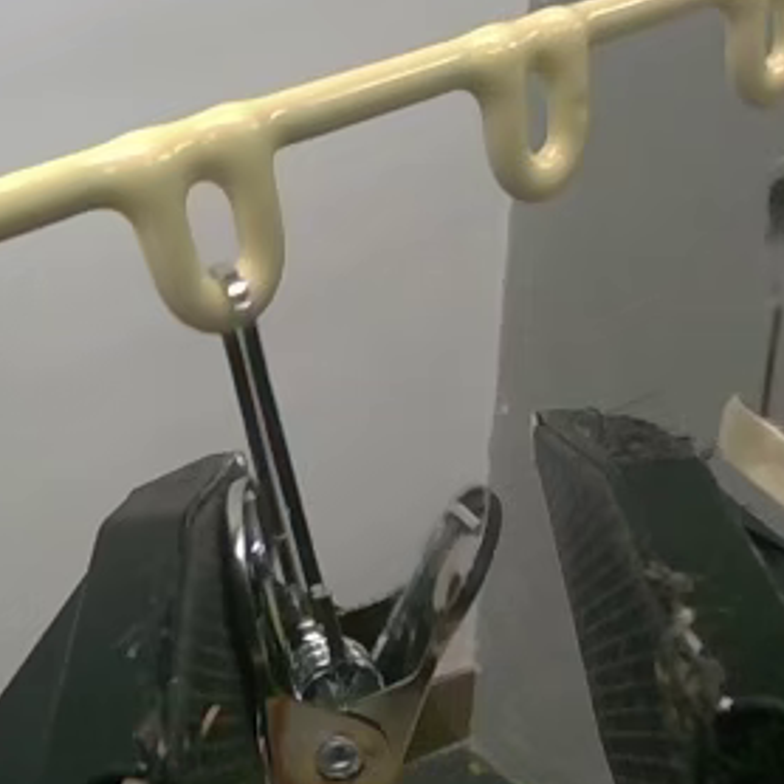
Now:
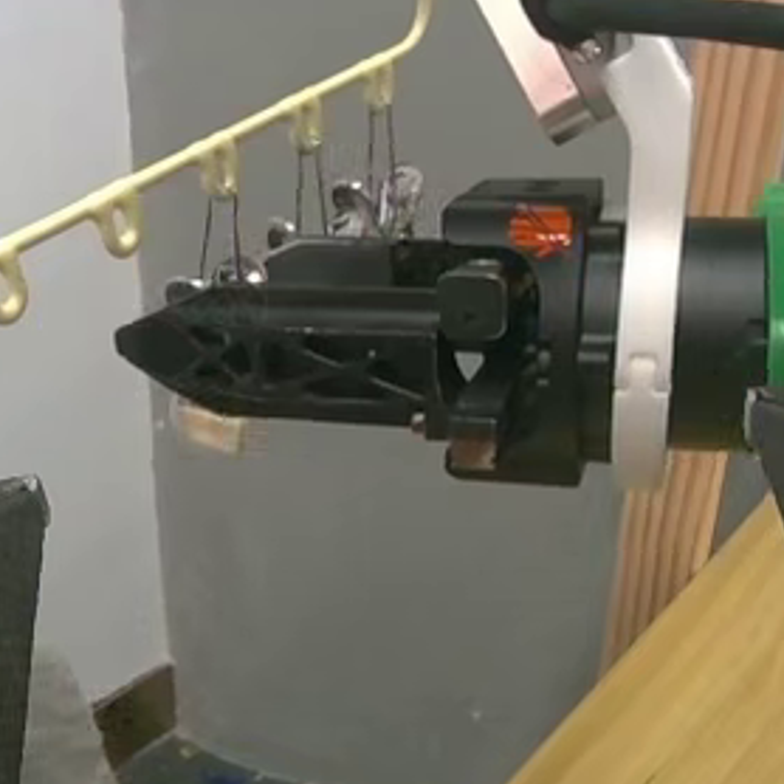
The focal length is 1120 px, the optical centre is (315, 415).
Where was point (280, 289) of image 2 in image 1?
moved
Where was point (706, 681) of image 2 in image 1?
out of view
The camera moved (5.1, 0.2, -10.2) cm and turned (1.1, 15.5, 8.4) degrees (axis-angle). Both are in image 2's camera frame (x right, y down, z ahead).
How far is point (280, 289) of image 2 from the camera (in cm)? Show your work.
Match in image 1: it moved, so can't triangulate
Estimated depth ≈ 22.1 cm
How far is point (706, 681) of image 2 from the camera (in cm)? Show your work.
Match in image 1: out of view, so can't triangulate
Estimated depth ≈ 43.7 cm
